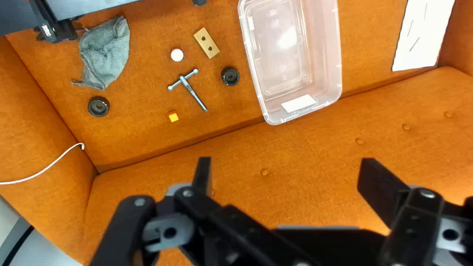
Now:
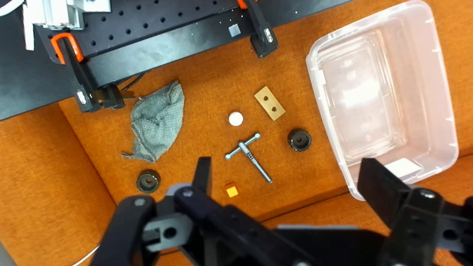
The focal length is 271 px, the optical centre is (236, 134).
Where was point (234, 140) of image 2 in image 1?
[176, 74]
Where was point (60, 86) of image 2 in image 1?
[21, 18]
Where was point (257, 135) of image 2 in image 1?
[195, 70]
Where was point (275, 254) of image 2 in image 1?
on the gripper
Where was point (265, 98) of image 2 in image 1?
[203, 38]
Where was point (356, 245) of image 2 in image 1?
on the gripper
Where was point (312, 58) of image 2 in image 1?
[240, 7]
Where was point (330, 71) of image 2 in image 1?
[257, 18]
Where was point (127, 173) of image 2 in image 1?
[77, 99]
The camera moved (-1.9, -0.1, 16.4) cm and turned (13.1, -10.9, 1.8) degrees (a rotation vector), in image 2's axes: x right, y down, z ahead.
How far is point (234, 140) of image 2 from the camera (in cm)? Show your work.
In image 1: (176, 74)
Lens distortion: small
Corrected for the turn = (176, 74) rotated by (-13.1, 10.9, -1.8) degrees = (229, 139)
Parallax in x = 229 - 234 = -5 px, too small to triangulate
Estimated depth ≈ 72.4 cm
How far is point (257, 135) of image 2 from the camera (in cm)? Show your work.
In image 1: (195, 70)
Lens distortion: small
Corrected for the turn = (195, 70) rotated by (-13.1, 10.9, -1.8) degrees = (247, 134)
Parallax in x = 247 - 257 = -10 px
Pixels from centre = 247 - 236 = 11 px
Depth = (focal length × move right - pixels from centre × move ahead) / parallax = (271 × (-1.9) - 11 × 16.4) / (-10) = (-514.9 - 180.4) / (-10) = -695.3 / (-10) = 69.5 cm
